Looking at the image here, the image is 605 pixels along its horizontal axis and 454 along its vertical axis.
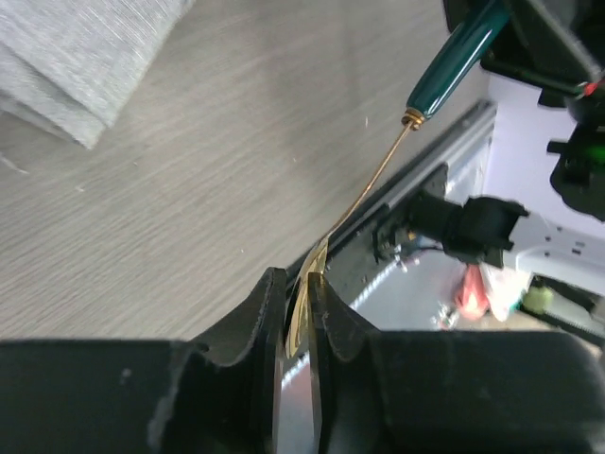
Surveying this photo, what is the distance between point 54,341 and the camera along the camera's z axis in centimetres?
3.4

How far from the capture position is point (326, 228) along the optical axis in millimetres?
415

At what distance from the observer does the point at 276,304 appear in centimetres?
10.3

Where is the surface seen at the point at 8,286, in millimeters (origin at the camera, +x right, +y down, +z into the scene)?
(-160, 31, 200)

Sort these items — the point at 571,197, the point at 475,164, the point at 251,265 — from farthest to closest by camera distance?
the point at 475,164
the point at 251,265
the point at 571,197

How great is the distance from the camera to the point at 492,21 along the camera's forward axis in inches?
4.90

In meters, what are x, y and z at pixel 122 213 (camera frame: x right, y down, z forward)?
(-0.114, -0.010, 0.233)

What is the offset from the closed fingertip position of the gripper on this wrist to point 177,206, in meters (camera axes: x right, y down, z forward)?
(-0.086, -0.034, 0.112)

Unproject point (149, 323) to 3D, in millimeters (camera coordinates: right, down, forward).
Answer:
(-116, 72, 280)

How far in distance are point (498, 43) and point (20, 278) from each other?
0.866ft

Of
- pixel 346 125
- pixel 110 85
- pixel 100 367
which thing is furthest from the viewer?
pixel 346 125

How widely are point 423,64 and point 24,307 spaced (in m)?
0.452

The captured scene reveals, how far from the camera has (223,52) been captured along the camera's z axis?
0.805ft

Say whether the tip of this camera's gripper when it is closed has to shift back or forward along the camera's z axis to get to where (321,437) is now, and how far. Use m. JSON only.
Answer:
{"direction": "back", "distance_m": 0.075}

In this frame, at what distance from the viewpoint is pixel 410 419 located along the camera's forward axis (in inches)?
1.16

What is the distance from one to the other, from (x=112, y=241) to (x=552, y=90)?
24.8 centimetres

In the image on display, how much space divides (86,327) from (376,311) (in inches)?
17.70

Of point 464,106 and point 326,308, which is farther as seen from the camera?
point 464,106

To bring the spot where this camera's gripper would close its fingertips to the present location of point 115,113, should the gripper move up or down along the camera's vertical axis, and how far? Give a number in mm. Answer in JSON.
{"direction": "up", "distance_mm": 77}

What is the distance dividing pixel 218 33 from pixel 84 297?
19.0 centimetres

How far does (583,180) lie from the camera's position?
24.4 centimetres

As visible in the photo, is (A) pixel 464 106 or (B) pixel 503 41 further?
(A) pixel 464 106

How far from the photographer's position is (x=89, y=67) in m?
0.168

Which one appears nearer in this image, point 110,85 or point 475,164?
point 110,85

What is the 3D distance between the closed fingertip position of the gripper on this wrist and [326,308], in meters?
0.053

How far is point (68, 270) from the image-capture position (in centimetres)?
22.1

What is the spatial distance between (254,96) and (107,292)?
17.3 centimetres
